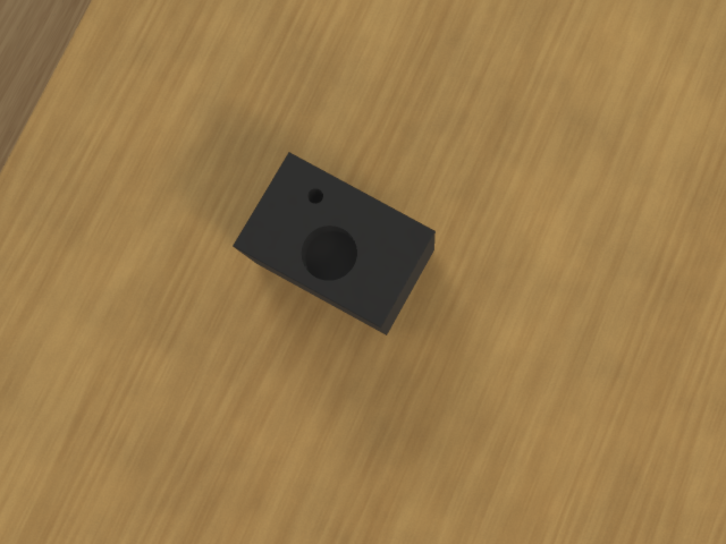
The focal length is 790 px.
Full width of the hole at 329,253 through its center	2.6 cm
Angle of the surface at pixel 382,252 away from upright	90 degrees
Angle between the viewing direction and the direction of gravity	10 degrees
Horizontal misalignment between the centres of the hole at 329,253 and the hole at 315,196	2.8 cm
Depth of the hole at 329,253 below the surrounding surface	1.3 cm
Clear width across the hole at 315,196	0.7 cm
